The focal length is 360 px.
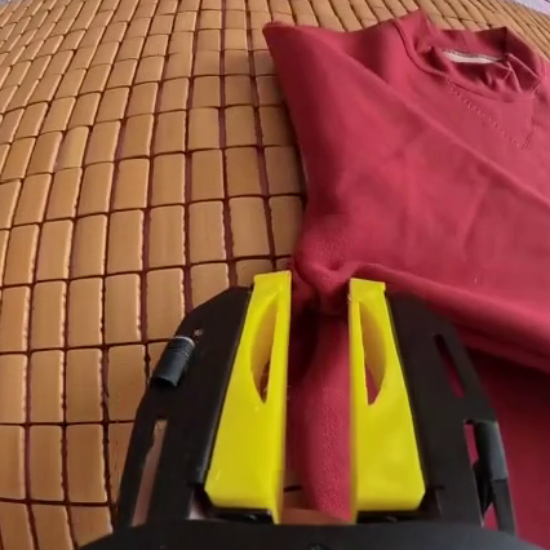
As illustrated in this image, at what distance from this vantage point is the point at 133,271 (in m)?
0.210

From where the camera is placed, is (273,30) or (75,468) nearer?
(75,468)

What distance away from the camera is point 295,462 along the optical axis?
0.533 feet

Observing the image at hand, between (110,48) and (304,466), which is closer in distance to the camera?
(304,466)

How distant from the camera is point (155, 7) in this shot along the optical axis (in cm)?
34.1

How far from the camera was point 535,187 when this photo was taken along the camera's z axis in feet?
0.800

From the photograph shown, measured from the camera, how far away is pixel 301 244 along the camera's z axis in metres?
0.200

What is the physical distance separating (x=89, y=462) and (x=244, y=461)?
0.147 metres

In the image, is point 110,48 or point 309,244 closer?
point 309,244

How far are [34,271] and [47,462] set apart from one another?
11.4 centimetres

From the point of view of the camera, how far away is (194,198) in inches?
9.09

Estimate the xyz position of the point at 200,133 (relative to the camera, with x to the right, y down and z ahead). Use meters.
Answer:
(-0.056, -0.102, 0.254)

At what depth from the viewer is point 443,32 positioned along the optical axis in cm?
32.9

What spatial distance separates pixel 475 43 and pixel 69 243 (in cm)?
44.8

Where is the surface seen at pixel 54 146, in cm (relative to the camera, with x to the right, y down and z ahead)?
(-17.4, -9.8, 24.9)

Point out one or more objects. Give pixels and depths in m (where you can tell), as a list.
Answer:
- shirt (529,211)
- mat (27,224): 0.221 m

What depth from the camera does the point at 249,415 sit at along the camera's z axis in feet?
0.253

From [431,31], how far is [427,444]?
1.356 feet
